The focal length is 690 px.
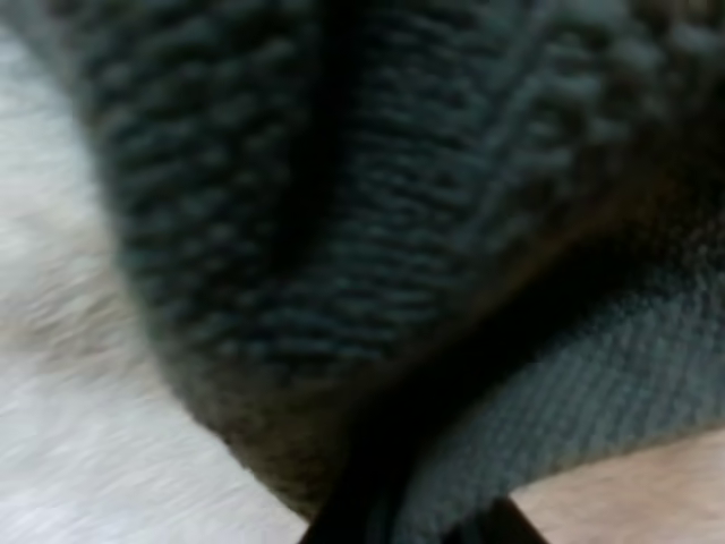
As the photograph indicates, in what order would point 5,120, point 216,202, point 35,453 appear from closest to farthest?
1. point 216,202
2. point 5,120
3. point 35,453

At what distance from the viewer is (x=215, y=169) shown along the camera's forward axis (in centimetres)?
10.8

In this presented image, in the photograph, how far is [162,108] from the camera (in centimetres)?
10.5

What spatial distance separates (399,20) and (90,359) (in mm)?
124

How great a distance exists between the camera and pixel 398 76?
0.11m

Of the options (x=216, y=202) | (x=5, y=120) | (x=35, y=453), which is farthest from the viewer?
(x=35, y=453)

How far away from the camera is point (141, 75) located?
0.10m

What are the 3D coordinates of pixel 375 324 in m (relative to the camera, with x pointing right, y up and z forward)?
(0.001, -0.007, 0.115)

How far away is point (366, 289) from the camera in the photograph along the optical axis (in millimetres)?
116

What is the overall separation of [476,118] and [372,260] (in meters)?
0.03

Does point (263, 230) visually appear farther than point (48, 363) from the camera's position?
No

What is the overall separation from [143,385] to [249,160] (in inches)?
4.05

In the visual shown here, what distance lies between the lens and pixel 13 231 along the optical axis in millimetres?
162

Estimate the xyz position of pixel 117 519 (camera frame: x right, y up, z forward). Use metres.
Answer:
(-0.078, -0.073, 0.214)

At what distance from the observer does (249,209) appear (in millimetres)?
111

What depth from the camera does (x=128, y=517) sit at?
0.702 ft

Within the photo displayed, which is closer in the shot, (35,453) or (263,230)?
(263,230)

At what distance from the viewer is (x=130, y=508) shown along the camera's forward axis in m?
0.21

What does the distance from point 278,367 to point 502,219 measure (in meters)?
0.04

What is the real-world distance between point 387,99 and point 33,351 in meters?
0.12

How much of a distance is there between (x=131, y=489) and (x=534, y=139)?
0.16 metres

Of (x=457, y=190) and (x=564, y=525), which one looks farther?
(x=564, y=525)

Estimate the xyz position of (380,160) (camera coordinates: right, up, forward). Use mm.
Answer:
(2, 21, 115)
